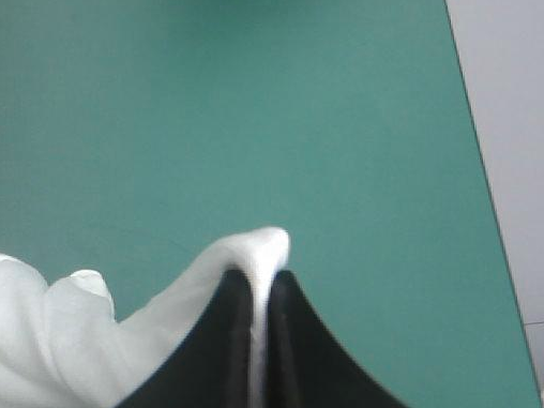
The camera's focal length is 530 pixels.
Query: distance from camera to the surface at (x=384, y=296)? (Unit: centimetres)
Result: It's about 35.4 cm away.
Query: How far away from the viewer does the surface at (x=144, y=198) sit? (Unit: centimetres)
Result: 31.7 cm, roughly.
Query: Report the point-to-point distance between the surface at (x=421, y=227) and the surface at (x=401, y=82). (Unit: centimetres)
Result: 11.7 cm
Query: From the camera, how far is the surface at (x=466, y=259)? (Unit: centimetres)
Result: Looks like 38.5 cm.
